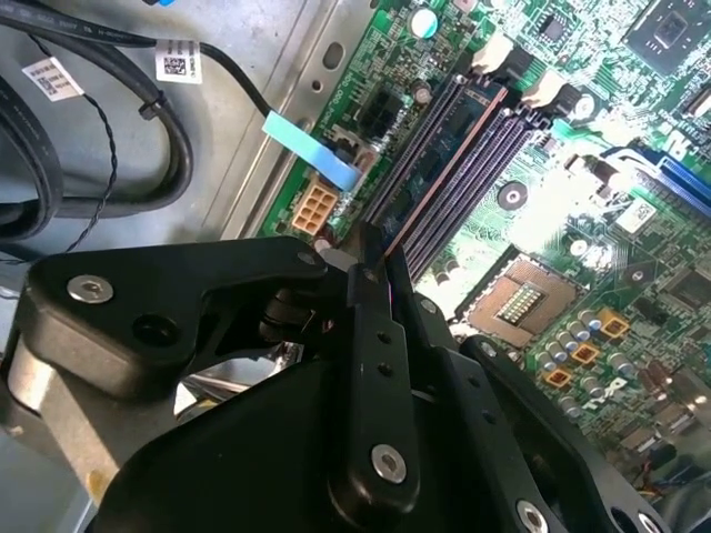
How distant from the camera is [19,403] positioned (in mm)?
71

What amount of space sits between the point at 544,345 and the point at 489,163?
0.337 feet

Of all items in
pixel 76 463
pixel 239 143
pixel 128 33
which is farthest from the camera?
pixel 239 143

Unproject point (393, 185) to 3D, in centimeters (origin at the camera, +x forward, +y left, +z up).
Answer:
(16.3, -1.4, 2.9)

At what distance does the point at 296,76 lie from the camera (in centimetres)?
16.1

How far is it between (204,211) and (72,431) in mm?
134

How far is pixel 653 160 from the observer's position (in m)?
0.159

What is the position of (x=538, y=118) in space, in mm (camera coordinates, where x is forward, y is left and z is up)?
(145, -61, 49)

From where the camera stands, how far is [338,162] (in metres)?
0.143

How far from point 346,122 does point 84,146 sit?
103 millimetres

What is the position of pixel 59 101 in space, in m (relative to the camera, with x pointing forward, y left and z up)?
(0.160, 0.109, 0.060)

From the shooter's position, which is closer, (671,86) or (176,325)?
(176,325)

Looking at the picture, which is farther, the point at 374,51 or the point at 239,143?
the point at 239,143

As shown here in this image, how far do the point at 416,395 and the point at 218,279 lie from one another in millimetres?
47

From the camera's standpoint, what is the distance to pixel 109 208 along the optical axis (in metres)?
0.171

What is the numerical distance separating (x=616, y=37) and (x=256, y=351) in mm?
154

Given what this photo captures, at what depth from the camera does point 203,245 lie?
0.096 meters

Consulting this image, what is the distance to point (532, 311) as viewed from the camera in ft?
0.661

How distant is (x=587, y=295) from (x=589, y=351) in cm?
3.1

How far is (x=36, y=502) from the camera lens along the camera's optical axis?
0.160m

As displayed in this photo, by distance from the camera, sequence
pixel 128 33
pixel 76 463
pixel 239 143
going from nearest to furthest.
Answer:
pixel 76 463 → pixel 128 33 → pixel 239 143

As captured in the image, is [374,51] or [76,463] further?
[374,51]

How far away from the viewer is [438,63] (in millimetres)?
147
